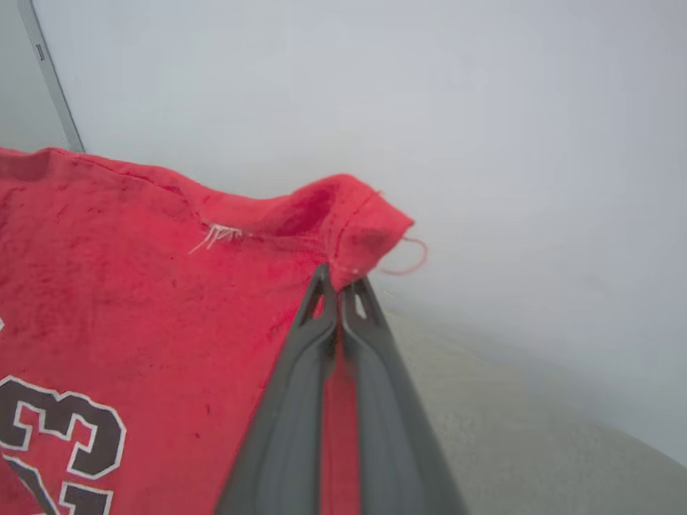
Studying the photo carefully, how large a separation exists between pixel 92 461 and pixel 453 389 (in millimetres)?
331

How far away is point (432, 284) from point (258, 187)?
385 millimetres

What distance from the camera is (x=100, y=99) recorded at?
2.745ft

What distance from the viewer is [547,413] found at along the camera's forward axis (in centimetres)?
38.6

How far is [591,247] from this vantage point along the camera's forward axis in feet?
1.497

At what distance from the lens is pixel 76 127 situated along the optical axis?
982 mm

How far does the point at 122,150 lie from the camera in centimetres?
89.7

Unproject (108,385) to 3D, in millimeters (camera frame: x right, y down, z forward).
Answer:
(-130, 71, 188)

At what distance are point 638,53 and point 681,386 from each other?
44.7 cm

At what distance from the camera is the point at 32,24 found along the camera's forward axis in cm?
80.3

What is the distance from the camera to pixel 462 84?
0.436 metres

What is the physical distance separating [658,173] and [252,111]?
0.585 metres

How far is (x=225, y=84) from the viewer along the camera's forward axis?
61.4cm

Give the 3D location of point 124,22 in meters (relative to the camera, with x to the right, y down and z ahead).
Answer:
(-0.436, -0.470, 0.665)

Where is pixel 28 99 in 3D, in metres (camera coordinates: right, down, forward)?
(-0.832, -0.417, 0.867)

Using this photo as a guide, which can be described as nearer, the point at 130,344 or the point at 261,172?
the point at 130,344

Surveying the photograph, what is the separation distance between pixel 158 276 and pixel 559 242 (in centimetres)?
48.7

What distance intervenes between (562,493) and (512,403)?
0.298 feet

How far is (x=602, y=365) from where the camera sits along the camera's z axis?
529 millimetres

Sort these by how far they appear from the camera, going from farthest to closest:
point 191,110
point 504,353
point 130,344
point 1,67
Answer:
point 1,67 → point 191,110 → point 504,353 → point 130,344

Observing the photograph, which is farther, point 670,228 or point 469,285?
point 469,285

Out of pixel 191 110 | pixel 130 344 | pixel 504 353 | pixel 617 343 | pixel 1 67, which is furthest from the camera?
pixel 1 67

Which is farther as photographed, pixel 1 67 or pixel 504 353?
pixel 1 67
